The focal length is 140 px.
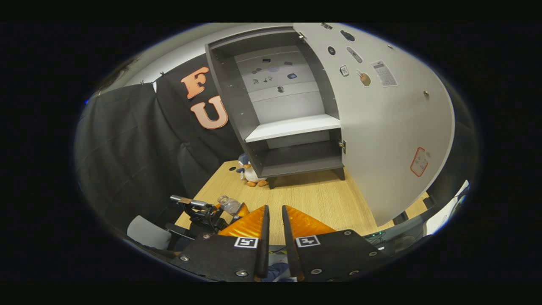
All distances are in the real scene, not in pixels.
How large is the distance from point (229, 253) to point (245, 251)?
10mm

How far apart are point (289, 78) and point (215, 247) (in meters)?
0.878

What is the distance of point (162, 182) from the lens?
2.508 ft

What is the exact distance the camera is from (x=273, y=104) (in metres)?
0.772

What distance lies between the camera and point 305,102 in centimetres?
75.2

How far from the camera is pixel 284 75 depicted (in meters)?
0.678

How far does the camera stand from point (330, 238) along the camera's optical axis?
2.58 inches

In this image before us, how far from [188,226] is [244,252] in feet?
2.437

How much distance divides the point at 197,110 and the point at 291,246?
1.165m

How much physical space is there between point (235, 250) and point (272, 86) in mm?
851

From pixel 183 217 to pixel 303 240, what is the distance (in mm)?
843

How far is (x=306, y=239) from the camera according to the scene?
69 mm

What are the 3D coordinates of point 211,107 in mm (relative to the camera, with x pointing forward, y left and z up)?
(913, 475, 424)

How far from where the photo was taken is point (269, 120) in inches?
32.13

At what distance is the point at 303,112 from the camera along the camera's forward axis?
0.782 meters

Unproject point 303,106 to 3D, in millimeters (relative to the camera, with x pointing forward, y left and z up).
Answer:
(766, -194, 345)

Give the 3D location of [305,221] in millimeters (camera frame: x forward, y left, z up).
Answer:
(100, -28, -64)

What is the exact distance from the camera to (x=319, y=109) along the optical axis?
2.500 ft
